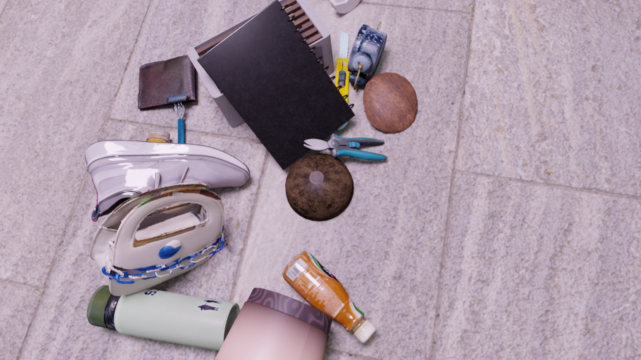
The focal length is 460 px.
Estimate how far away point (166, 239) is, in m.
0.647
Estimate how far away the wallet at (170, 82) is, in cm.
89.9
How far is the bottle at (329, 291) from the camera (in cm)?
72.1
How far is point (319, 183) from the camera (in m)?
0.758
